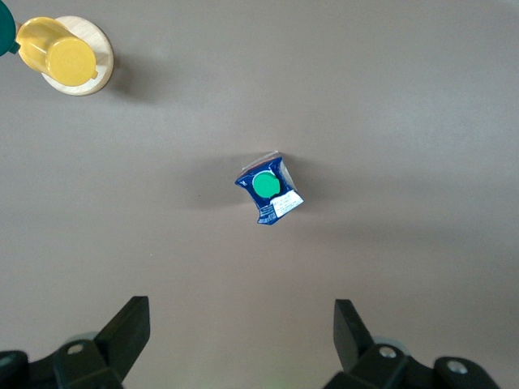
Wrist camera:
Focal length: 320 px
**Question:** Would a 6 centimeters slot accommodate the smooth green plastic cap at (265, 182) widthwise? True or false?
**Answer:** true

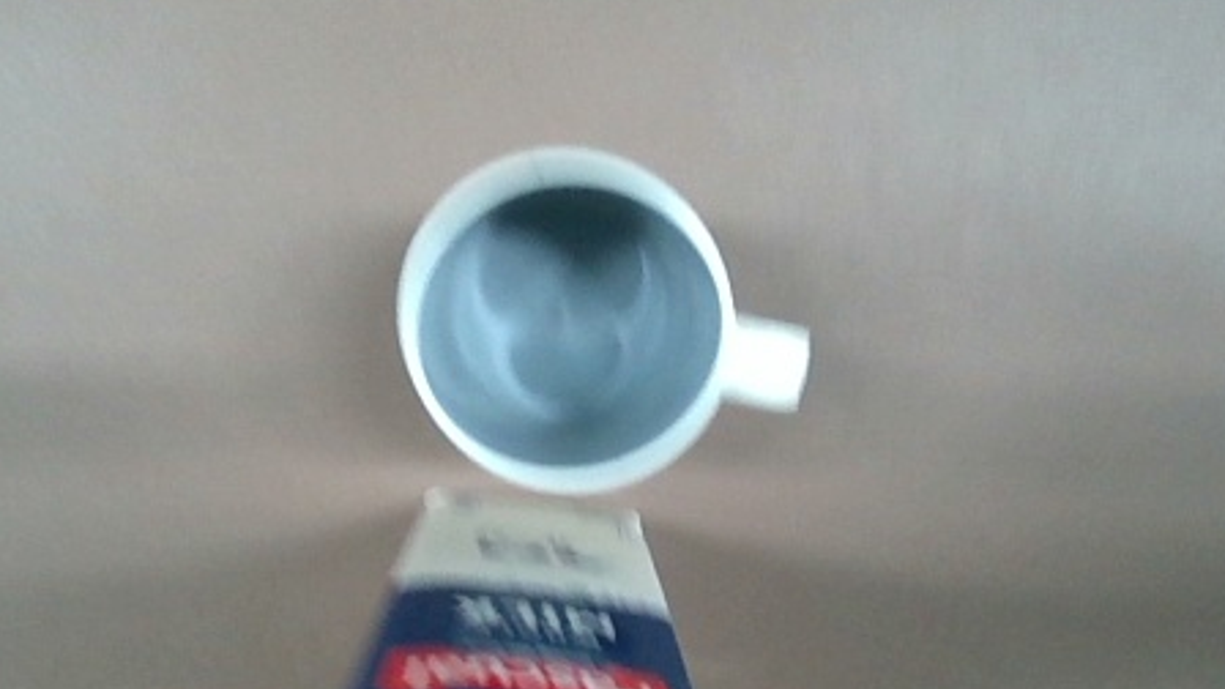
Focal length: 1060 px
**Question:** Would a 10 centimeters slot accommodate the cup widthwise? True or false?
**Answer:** true

